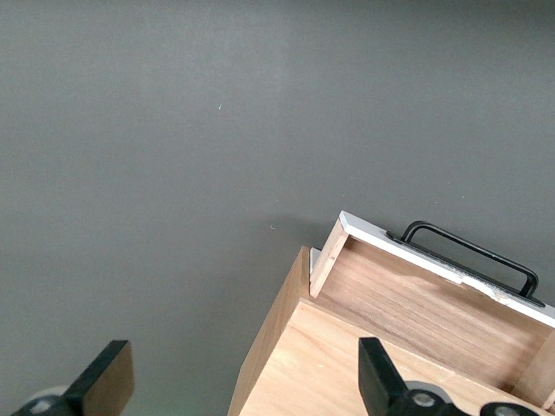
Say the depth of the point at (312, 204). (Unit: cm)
About 61.5 cm.
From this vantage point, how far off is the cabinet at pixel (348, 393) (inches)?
About 17.3 in.
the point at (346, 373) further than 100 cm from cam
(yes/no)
No.
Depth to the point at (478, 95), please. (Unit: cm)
About 56.2 cm.
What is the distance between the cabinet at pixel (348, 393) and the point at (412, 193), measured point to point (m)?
About 0.311 m.
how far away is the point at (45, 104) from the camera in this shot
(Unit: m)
About 0.615 m.
